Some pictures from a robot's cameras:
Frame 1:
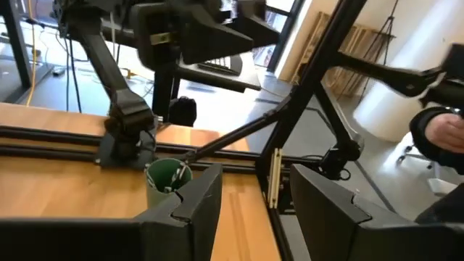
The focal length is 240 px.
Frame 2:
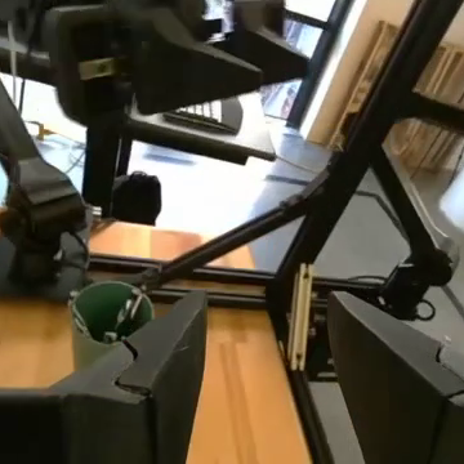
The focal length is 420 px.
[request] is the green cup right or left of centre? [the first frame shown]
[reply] left
